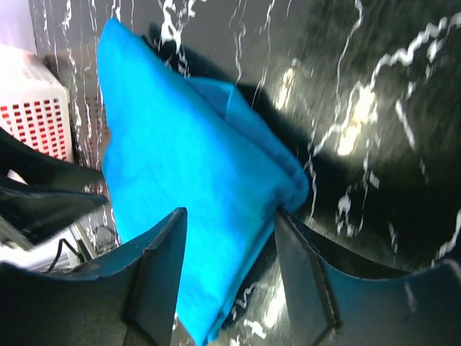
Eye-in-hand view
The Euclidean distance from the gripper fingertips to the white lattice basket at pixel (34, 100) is 411 mm.
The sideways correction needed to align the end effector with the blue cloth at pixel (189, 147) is 23 mm left.
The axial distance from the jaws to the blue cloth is 38 mm.
